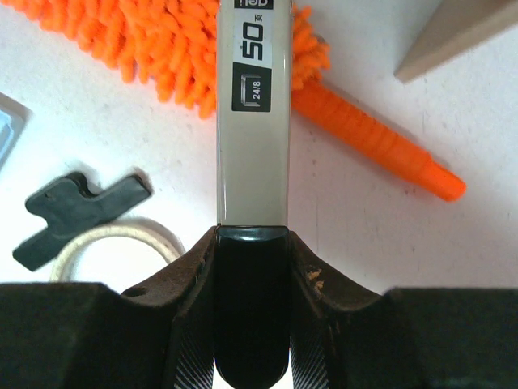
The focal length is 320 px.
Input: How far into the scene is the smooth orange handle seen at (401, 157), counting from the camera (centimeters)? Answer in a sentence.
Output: The smooth orange handle seen at (401, 157) lies at roughly 21.3 centimeters from the camera.
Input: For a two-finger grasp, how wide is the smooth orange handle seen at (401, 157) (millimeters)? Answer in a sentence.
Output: Side to side, the width of the smooth orange handle seen at (401, 157) is about 22 millimeters.
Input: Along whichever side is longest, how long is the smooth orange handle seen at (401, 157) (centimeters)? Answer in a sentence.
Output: The estimate for the length of the smooth orange handle seen at (401, 157) is 13.5 centimeters.
